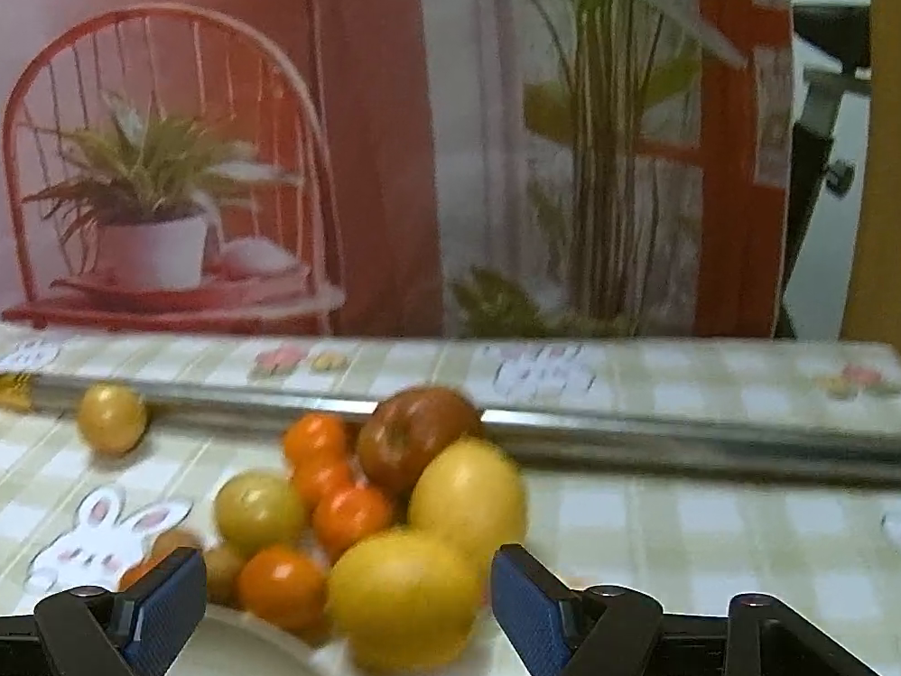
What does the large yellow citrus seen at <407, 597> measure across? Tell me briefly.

Around 5.6 centimetres, I'd say.

